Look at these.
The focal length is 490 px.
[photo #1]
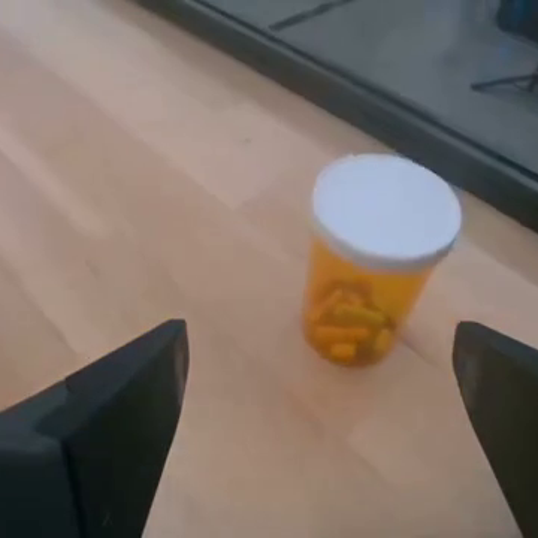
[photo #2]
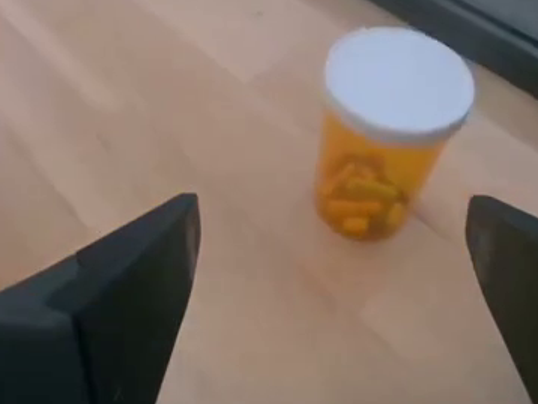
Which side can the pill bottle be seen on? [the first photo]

right

